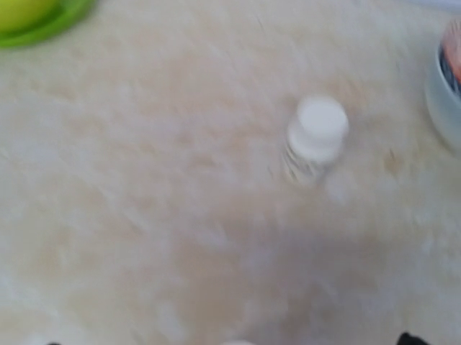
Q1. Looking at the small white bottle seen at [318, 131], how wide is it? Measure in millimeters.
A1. 35

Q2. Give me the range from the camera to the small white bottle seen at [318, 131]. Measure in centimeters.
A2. 20.1

